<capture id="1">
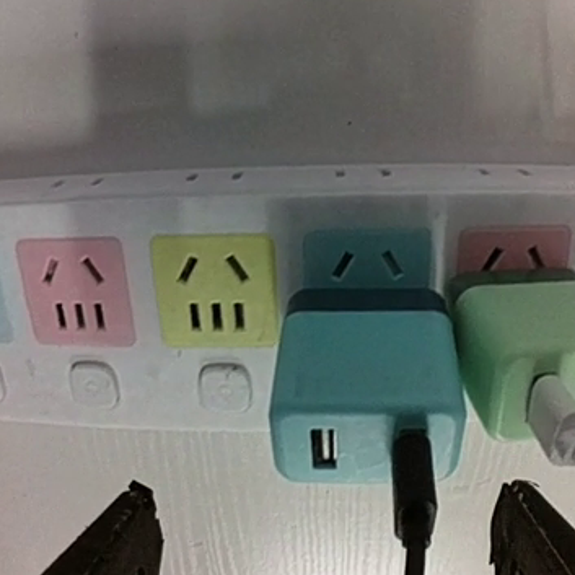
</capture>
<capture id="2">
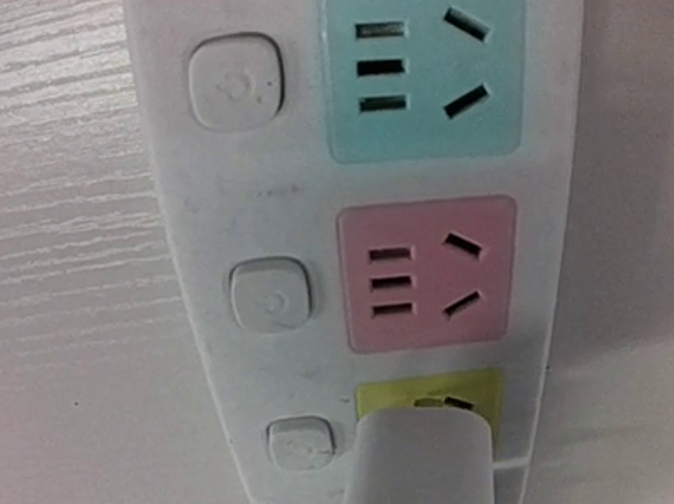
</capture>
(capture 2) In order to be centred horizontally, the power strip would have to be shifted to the left.
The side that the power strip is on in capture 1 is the left.
